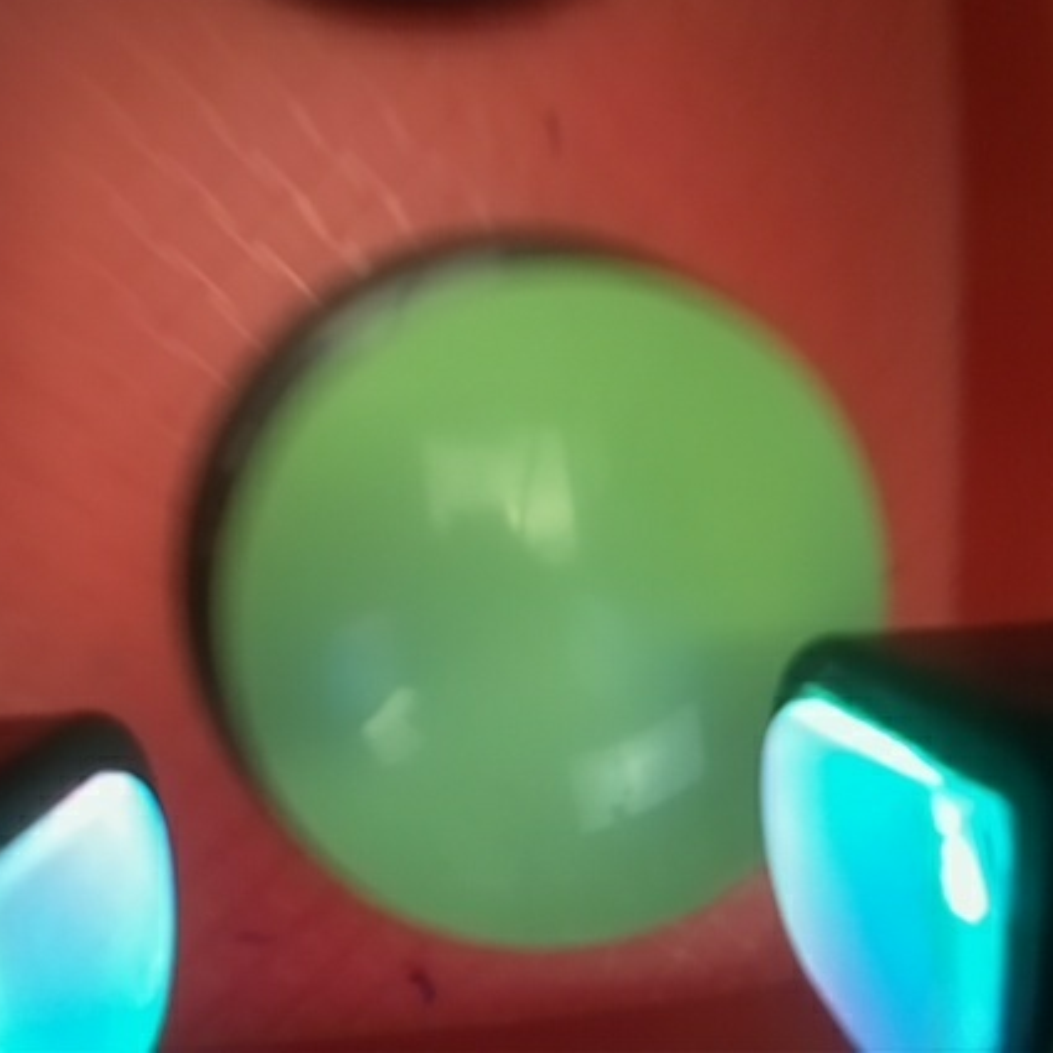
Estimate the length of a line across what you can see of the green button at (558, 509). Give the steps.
True span ≈ 6.9 cm
Opposite edges: (368, 898), (674, 275)
Span in the image = √((674 - 368)² + (898 - 275)²) = 694 px
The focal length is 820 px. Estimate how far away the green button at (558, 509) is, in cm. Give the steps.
Depth = focal length · true span / span in the image = 820 · 6.9 / 694 = 8.2 cm
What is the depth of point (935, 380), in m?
0.121
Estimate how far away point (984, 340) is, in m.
0.118
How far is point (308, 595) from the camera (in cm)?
7.6
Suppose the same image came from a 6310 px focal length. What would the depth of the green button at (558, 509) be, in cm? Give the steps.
Depth = focal length · true span / span in the image = 6310 · 6.9 / 694 = 62.7 cm
